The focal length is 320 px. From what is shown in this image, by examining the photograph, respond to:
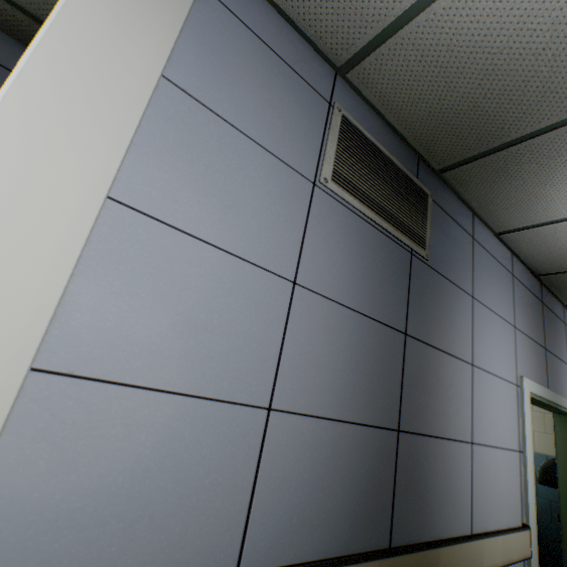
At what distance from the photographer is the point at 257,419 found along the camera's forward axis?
3.74 feet

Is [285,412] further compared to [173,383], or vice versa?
[285,412]

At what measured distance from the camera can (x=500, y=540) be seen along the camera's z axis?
2019mm

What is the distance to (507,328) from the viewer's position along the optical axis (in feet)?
8.85

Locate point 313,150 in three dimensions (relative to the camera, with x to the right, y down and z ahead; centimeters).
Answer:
(14, -63, 150)

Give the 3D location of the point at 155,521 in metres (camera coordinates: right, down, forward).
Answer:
(-0.35, 0.65, 0.90)

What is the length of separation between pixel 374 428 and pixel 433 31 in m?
1.81

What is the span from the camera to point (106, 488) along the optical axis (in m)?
0.84

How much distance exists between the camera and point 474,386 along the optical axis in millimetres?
2198

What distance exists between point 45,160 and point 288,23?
131cm

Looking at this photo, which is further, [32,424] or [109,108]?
[109,108]

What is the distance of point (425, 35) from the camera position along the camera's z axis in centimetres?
142

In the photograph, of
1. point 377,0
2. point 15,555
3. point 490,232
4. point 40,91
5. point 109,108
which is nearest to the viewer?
point 15,555

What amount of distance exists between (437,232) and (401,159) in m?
0.55

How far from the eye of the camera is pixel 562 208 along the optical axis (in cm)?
230

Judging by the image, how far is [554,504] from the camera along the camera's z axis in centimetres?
396

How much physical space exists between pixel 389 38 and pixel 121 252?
152cm

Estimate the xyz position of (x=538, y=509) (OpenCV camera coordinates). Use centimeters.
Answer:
(314, 277, 406)

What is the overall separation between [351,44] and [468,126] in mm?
824

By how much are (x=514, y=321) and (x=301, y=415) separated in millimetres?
2496

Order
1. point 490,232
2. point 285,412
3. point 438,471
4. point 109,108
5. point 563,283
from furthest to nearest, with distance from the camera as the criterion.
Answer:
point 563,283
point 490,232
point 438,471
point 285,412
point 109,108

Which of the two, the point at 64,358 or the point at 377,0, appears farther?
the point at 377,0

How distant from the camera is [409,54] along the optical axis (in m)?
1.51
